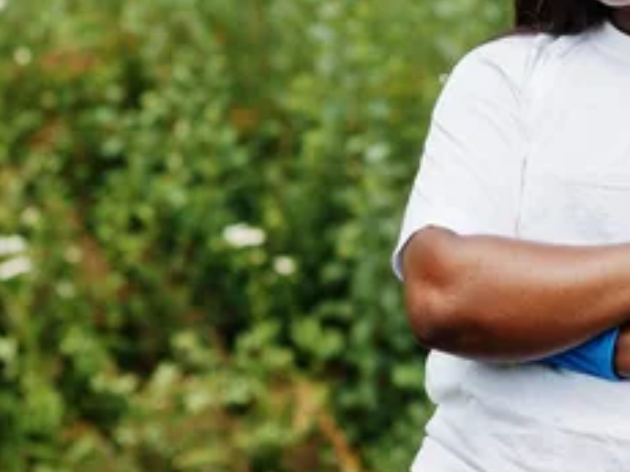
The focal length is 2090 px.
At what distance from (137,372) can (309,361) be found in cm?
32

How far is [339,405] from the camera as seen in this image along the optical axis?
12.0 feet

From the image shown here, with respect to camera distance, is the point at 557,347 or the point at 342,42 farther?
the point at 342,42

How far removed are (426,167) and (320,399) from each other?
4.27 ft

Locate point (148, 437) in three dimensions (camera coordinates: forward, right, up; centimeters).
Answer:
(355, -28, -34)

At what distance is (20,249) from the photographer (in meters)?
3.63

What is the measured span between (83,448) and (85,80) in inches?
28.3

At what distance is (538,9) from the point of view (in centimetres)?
233

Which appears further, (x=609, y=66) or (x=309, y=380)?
(x=309, y=380)

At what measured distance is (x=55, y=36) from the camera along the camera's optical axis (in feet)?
13.0

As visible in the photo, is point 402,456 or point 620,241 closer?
point 620,241

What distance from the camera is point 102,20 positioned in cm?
404

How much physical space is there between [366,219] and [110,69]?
62 cm

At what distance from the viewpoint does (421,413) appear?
3607mm

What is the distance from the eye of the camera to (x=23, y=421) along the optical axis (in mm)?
3696

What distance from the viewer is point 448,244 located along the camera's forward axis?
2.23m

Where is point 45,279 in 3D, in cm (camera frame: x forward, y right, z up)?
(372, -48, -8)

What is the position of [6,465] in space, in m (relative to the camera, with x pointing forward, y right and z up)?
(3.81, -0.56, -0.42)

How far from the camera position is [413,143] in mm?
3836

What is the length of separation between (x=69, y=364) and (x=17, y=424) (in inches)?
6.2

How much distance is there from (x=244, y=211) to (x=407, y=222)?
1.52 metres
